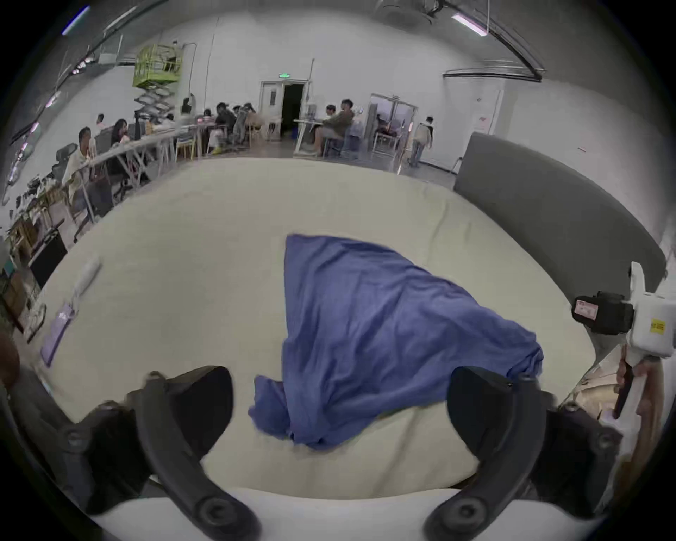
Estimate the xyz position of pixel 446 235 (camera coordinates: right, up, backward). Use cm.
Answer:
(36.4, 12.2, -60.7)

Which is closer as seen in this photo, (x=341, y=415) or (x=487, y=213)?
(x=341, y=415)

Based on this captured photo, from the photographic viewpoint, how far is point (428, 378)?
234 mm

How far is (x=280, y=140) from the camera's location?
17.388ft

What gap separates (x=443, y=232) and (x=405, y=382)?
1.764 ft

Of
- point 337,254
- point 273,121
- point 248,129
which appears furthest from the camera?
point 273,121

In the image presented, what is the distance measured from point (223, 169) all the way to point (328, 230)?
2.550 feet

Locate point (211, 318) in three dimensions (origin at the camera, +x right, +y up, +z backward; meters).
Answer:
(-0.196, -0.073, -0.263)

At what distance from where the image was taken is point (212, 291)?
30.0cm

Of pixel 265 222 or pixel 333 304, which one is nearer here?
pixel 333 304

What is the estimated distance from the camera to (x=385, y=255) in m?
0.433

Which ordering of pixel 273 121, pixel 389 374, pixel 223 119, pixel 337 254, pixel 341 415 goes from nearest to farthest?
pixel 341 415 → pixel 389 374 → pixel 337 254 → pixel 223 119 → pixel 273 121

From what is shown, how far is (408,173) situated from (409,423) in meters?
5.091

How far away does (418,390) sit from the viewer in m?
0.224

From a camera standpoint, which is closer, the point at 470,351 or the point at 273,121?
the point at 470,351

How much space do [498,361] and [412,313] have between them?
0.184 m

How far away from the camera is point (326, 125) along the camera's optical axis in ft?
10.639

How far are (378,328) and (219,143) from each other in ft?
16.044

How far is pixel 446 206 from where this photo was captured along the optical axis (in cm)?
87.1

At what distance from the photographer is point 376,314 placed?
309 mm

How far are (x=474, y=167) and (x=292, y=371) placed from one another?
1.512 metres

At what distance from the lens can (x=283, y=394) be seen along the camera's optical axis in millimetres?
206

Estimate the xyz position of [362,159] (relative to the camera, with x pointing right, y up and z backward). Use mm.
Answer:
(590, 2758, -4413)
